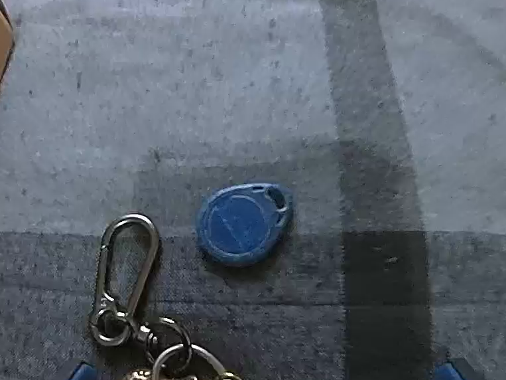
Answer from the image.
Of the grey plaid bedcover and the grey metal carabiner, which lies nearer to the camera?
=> The grey metal carabiner.
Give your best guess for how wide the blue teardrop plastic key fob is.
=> About 3.1 cm.
